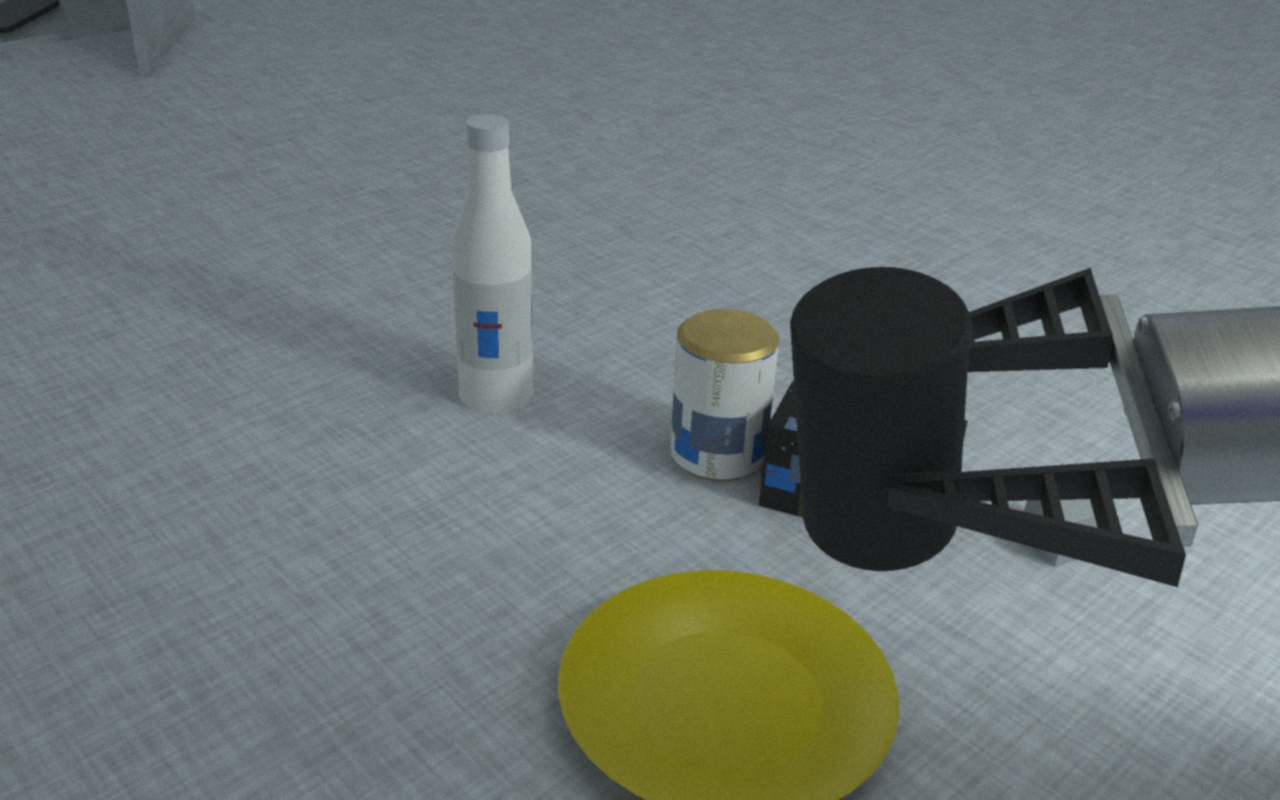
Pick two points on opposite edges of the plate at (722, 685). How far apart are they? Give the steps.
Actual size ≈ 19.8 cm
Opposite edges: (558, 685), (895, 685)
Apparent size = 895 − 558 = 337 px
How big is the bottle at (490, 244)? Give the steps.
Actual size ≈ 23.6 cm
Opposite edges: (487, 114), (495, 412)
Apparent size = √((495 − 487)² + (412 − 114)²) = 298 px
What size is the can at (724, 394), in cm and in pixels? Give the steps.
Actual size ≈ 12.7 cm
Opposite edges: (719, 480), (729, 309)
Apparent size = √((729 − 719)² + (480 − 309)²) = 171 px
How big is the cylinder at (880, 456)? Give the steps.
Actual size ≈ 8.7 cm
Opposite edges: (880, 267), (880, 570)
Apparent size = 570 − 267 = 303 px
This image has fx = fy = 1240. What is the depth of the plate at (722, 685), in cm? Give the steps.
Distance = focal length × actual size / apparent size = 1240 × 19.8 / 337 = 72.9 cm
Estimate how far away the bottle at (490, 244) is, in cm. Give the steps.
Distance = focal length × actual size / apparent size = 1240 × 23.6 / 298 = 98.2 cm
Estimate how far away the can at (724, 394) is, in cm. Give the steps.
Distance = focal length × actual size / apparent size = 1240 × 12.7 / 171 = 92.1 cm
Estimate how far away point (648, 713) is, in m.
0.726
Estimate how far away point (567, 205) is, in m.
1.335
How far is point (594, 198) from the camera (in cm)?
135.4
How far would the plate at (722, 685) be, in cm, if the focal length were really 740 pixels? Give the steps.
Distance = focal length × actual size / apparent size = 740 × 19.8 / 337 = 43.5 cm
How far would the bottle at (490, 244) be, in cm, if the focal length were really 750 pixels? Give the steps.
Distance = focal length × actual size / apparent size = 750 × 23.6 / 298 = 59.4 cm
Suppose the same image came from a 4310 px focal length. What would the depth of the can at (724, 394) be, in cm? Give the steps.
Distance = focal length × actual size / apparent size = 4310 × 12.7 / 171 = 320.1 cm
